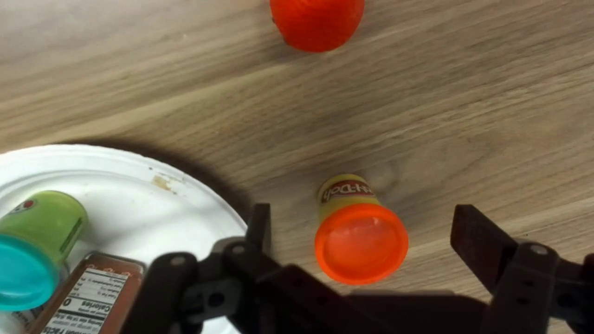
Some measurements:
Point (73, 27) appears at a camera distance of 0.178 m.
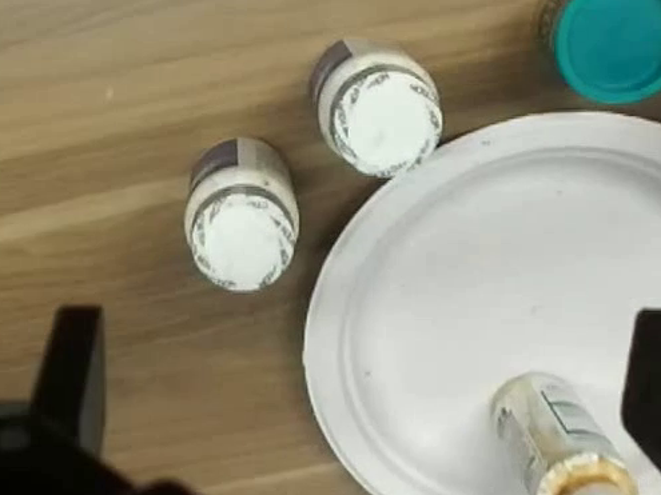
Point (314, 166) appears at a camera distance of 0.452 m.
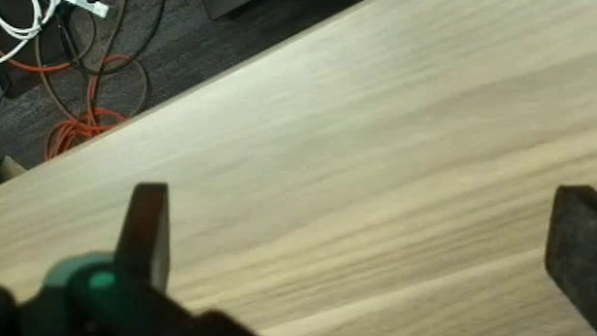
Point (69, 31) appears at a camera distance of 1.569 m.
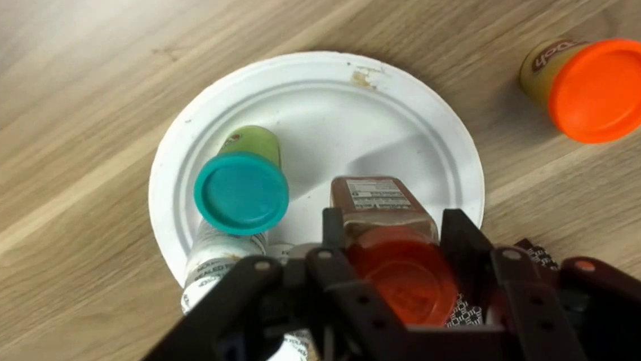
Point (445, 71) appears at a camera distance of 0.248 m.
